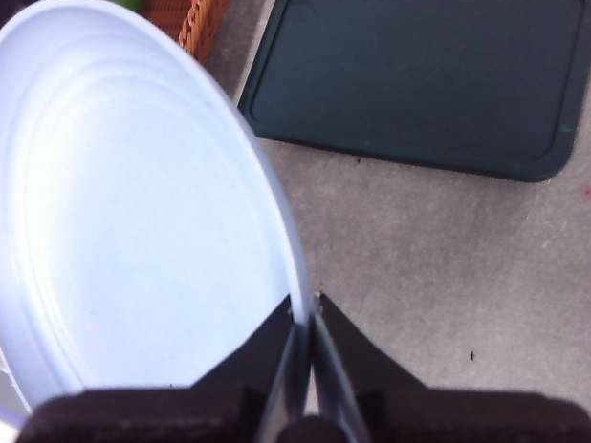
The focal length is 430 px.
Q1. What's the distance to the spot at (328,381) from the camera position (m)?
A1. 0.100 m

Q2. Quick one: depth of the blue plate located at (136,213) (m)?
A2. 0.177 m

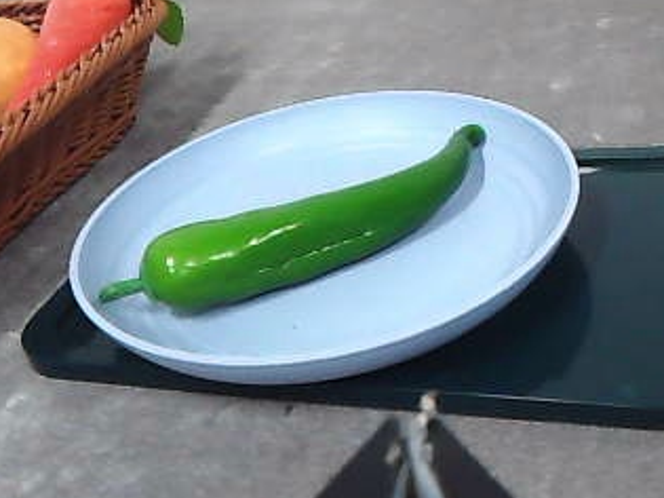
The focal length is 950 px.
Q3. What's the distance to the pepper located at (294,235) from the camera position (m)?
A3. 0.360 m

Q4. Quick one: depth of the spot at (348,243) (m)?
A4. 0.369 m

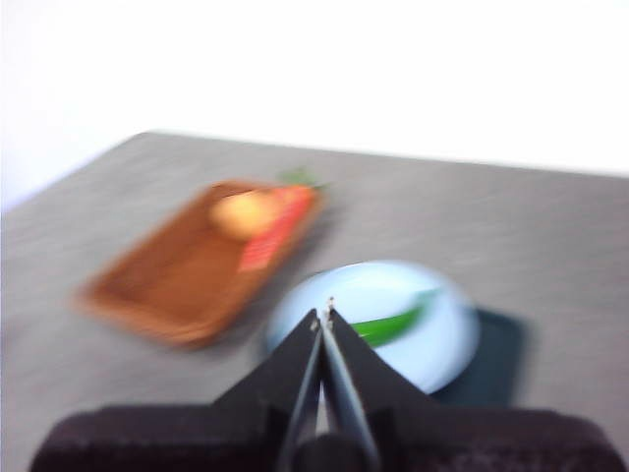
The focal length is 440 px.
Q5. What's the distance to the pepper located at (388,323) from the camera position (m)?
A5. 0.469 m

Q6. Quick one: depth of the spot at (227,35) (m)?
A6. 0.815 m

